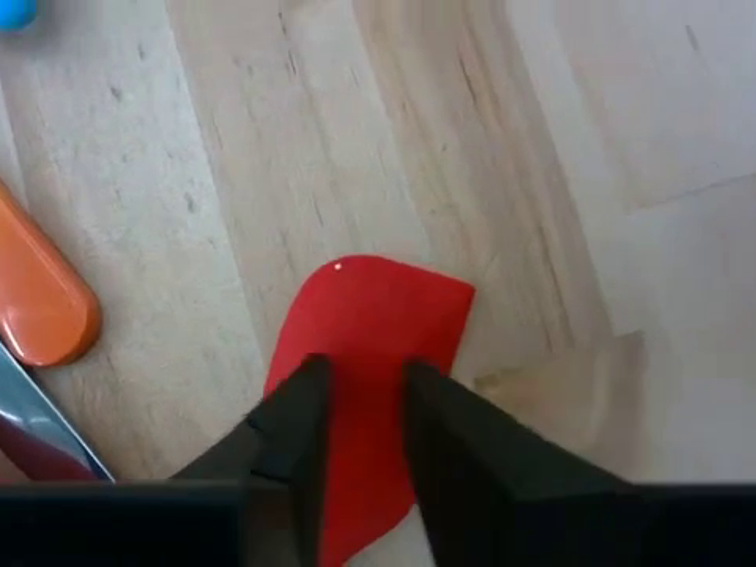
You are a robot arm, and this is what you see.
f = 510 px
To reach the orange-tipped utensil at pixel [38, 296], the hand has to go left.
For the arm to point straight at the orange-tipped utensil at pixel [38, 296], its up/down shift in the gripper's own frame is 1.9 cm up.
